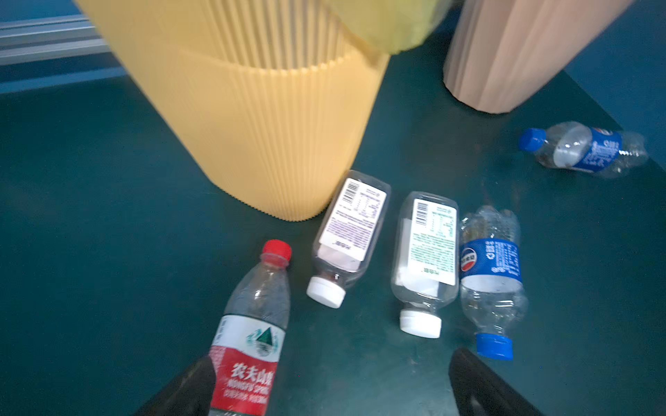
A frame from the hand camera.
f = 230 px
Looking at this photo, what's the depth of the spot at [155, 62]? Give it in m. Leave out the unit.
=> 0.143
What's the depth of the spot at [194, 272] in this frame? Give it in m. Leave out the unit.
=> 0.274
Find the depth of the spot at [147, 15]. Give it in m. Leave out the unit.
=> 0.119
Which is the far one, the spot at [488, 209] or the spot at [185, 380]?
=> spot at [488, 209]
what is distance of the spot at [370, 169] to the camera
Give it in m. Leave out the unit.
=> 0.352
Check whether the distance from the camera to the spot at [294, 254] exceeds 0.23 m. Yes or no?
=> Yes.
